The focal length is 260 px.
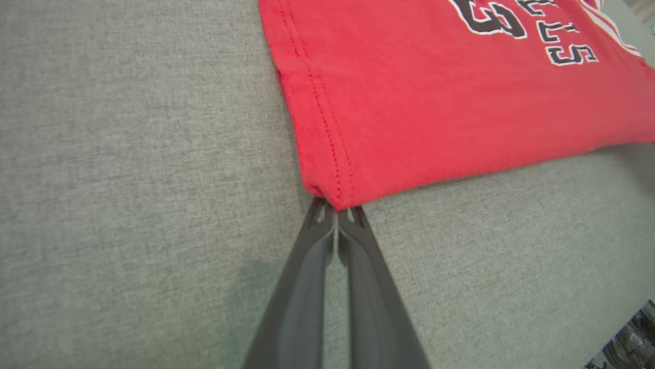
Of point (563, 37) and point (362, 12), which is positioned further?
point (563, 37)

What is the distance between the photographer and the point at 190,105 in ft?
0.36

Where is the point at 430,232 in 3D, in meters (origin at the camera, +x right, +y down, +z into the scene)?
(0.052, 0.024, 0.128)

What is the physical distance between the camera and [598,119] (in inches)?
7.20

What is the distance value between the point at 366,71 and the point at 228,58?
2.94 inches

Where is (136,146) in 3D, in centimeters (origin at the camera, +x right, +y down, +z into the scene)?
(-7.8, -1.6, 10.1)

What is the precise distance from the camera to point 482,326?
5.06 inches

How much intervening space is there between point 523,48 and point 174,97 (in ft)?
0.81

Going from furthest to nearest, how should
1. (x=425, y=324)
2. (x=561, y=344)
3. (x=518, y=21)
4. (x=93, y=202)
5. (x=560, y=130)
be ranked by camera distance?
1. (x=518, y=21)
2. (x=560, y=130)
3. (x=561, y=344)
4. (x=425, y=324)
5. (x=93, y=202)

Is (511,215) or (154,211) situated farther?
(511,215)

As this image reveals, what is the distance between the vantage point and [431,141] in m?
0.14

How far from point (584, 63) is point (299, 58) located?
25.6 cm

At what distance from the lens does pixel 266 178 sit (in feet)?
0.37

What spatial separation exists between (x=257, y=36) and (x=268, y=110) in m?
0.04

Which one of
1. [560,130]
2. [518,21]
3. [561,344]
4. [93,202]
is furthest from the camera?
[518,21]

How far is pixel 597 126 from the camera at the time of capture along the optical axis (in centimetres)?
17.9

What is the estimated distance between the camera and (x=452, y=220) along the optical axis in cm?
13.4

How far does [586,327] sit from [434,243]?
0.427 feet

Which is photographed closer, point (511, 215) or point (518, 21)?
point (511, 215)

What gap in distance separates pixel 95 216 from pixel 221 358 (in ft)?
0.23

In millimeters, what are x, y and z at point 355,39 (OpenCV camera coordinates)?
(17, -87, 148)

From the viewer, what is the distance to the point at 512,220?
14.6 cm

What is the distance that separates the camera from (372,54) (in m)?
0.15
